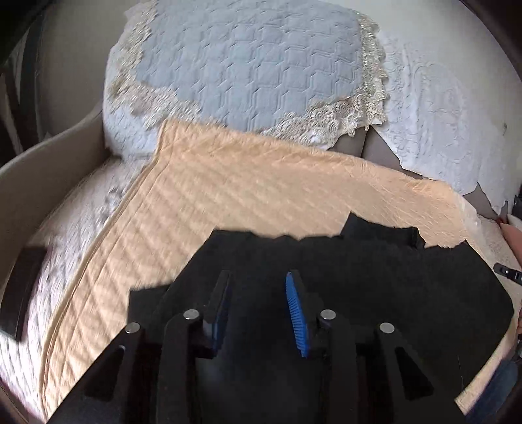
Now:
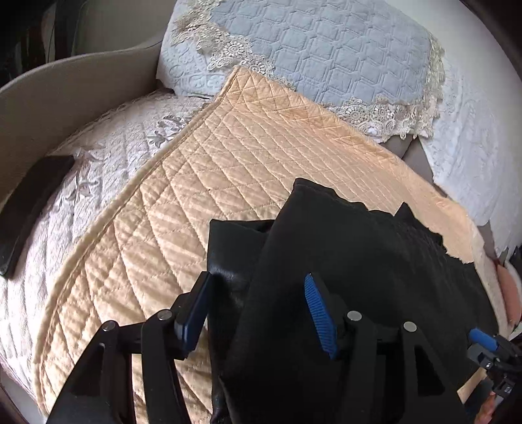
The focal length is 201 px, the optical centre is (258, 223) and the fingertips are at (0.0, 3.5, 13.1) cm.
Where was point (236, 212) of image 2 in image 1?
[153, 277]
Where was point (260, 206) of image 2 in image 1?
[175, 266]
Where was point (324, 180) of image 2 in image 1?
[252, 217]
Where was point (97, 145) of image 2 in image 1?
[61, 230]
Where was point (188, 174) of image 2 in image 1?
[120, 249]
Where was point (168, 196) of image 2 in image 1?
[105, 273]
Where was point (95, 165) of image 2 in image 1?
[60, 250]
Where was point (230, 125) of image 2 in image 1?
[161, 186]
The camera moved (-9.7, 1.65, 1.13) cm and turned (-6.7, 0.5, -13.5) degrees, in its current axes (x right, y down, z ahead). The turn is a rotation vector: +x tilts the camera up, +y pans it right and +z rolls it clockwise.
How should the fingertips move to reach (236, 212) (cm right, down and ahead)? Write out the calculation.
Same point in image 1: (153, 277)
Lens distortion: too large to triangulate
Depth by eye ≈ 17.2 cm
Right of the camera = (x - centre x) × depth / focal length = (236 - 258) × 17.2 / 201 = -1.9 cm
Down from the camera = (y - centre y) × depth / focal length = (212 - 223) × 17.2 / 201 = -0.9 cm
From the fingertips = (right, down, depth) - fingertips = (-1.9, -0.9, 17.2) - (0.0, 3.5, 13.1) = (-1.9, -4.4, 4.1) cm
Is that point where the fingertips would close? no
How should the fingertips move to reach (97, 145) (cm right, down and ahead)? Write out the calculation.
Same point in image 1: (61, 230)
Lens distortion: too large to triangulate
Depth by eye ≈ 18.1 cm
Right of the camera ≈ -20.6 cm
Down from the camera ≈ -9.9 cm
From the fingertips = (right, down, depth) - fingertips = (-20.6, -9.9, 18.1) - (0.0, 3.5, 13.1) = (-20.6, -13.4, 5.0) cm
Is that point where the fingertips would close? no
